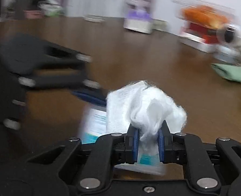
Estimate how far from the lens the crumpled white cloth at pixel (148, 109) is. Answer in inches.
approximately 5.2 inches
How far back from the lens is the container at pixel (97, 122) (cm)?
approximately 19.8 centimeters
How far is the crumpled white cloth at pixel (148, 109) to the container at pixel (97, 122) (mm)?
approximately 79 millimeters
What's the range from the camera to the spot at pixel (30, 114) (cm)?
approximately 25.9 centimeters
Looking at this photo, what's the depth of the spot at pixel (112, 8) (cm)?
approximately 130.9 centimeters
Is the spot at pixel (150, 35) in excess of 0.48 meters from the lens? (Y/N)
Y
